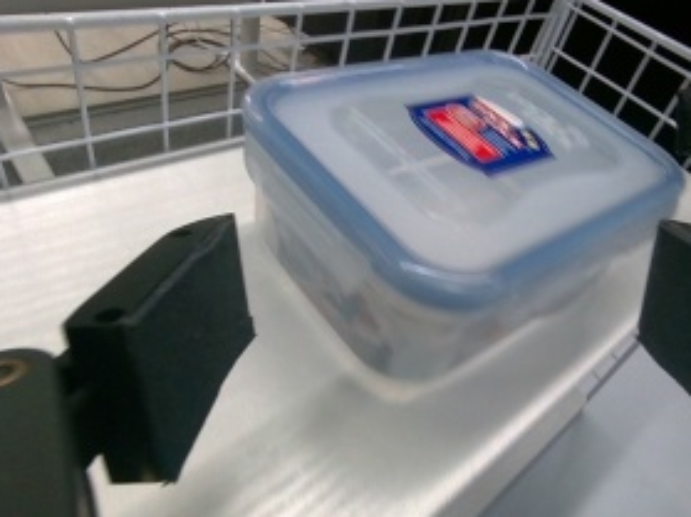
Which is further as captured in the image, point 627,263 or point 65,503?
point 627,263

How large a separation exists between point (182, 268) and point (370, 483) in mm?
75

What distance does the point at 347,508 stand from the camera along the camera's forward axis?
0.410ft

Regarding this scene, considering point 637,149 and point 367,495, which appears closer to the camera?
point 367,495

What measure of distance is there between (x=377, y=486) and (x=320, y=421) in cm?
2.2

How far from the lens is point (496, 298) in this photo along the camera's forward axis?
128 mm

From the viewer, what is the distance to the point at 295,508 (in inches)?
4.87

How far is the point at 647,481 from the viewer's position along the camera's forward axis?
1.190 ft

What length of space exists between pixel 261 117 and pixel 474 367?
0.322ft

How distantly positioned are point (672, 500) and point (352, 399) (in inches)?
13.30

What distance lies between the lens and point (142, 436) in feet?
0.264

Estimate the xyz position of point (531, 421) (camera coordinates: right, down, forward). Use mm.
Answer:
(53, 47, 149)

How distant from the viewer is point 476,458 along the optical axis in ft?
0.451

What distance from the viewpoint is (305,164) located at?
0.497ft

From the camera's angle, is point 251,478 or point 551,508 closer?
point 251,478

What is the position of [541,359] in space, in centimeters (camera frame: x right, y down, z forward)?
(6.2, 3.2, 16.4)

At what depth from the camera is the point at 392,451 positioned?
137 mm
